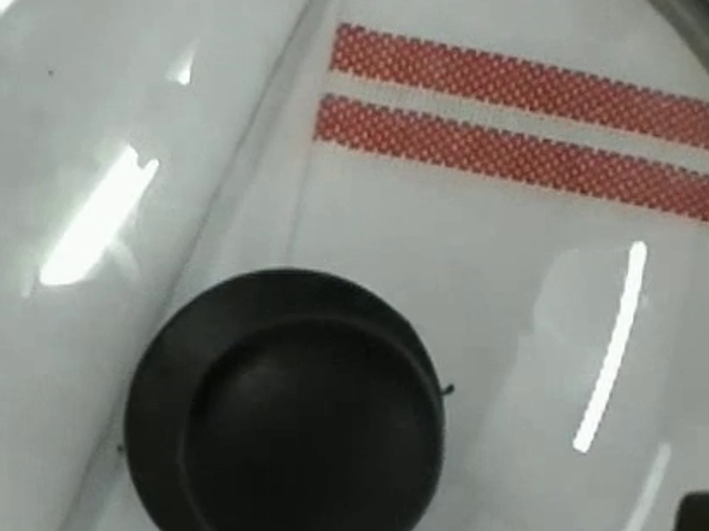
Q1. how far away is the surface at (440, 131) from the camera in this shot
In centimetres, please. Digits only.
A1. 28.6

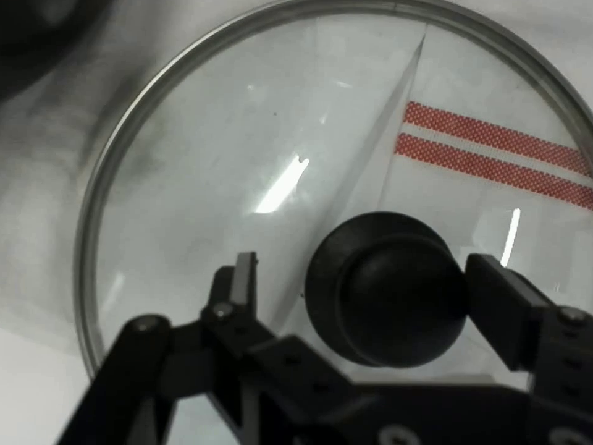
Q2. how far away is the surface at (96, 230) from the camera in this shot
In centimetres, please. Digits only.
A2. 19.8

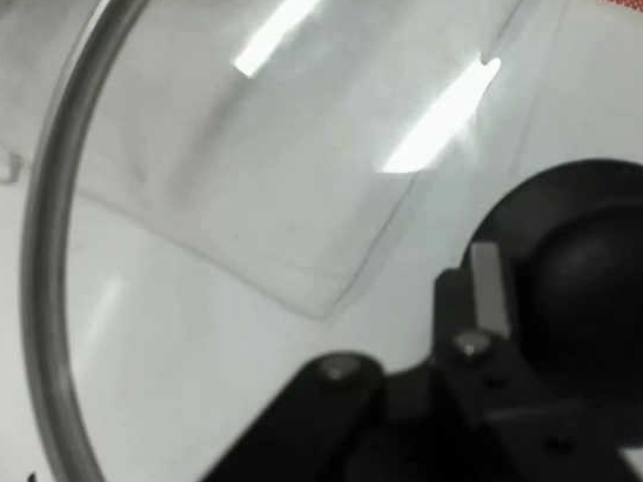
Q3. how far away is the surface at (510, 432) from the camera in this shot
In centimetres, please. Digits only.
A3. 9.9

